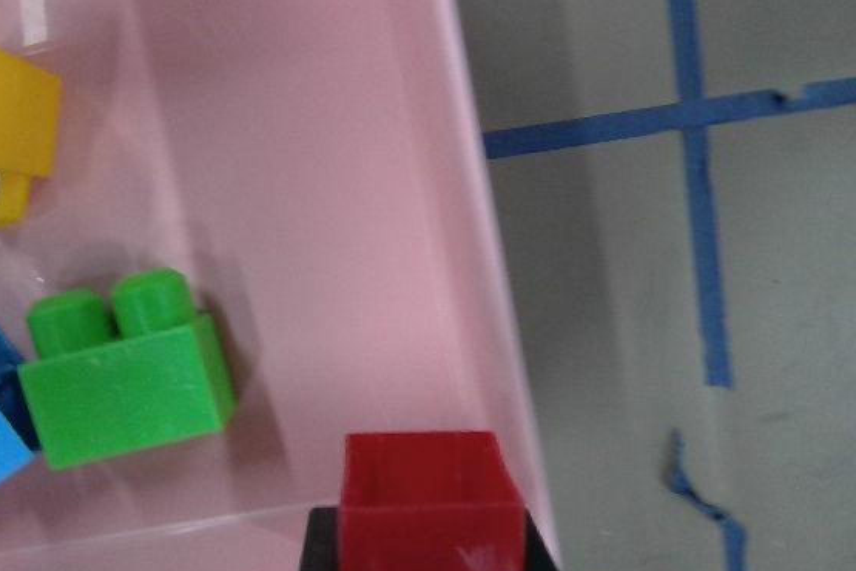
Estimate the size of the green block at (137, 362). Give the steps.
Real size ≈ 6.8 cm
Edges: (24, 390), (219, 343)
Size in pixels = √((219 - 24)² + (390 - 343)²) = 201 px
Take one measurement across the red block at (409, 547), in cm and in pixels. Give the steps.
Real size ≈ 3.2 cm
Edges: (338, 547), (523, 547)
Size in pixels = 523 - 338 = 185 px
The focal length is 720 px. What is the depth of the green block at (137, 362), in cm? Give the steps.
Distance from the camera = focal length · real size / size in pixels = 720 · 6.8 / 201 = 24.4 cm
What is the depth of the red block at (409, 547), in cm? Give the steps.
Distance from the camera = focal length · real size / size in pixels = 720 · 3.2 / 185 = 12.5 cm
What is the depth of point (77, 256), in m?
0.277
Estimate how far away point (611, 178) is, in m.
0.269
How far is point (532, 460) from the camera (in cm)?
17.6
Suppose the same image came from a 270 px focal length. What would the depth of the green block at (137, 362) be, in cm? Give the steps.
Distance from the camera = focal length · real size / size in pixels = 270 · 6.8 / 201 = 9.1 cm
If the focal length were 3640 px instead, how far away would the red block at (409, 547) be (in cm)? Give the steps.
Distance from the camera = focal length · real size / size in pixels = 3640 · 3.2 / 185 = 63.0 cm
